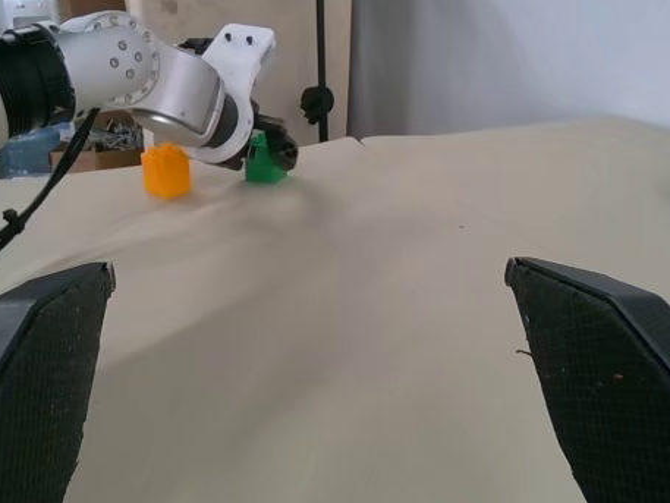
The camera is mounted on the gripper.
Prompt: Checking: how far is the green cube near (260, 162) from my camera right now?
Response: about 0.563 metres

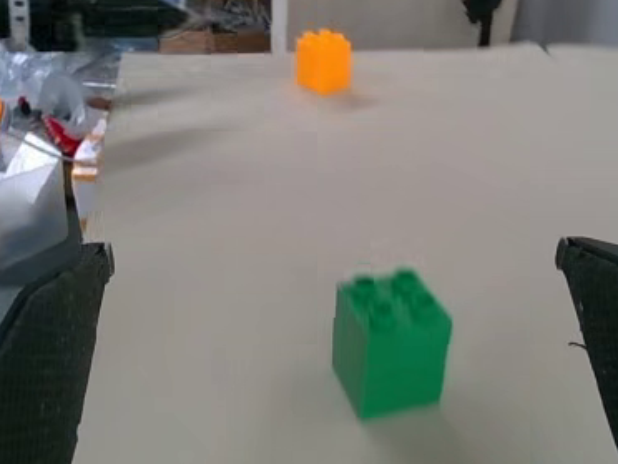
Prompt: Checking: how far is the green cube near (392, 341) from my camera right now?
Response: about 0.230 metres

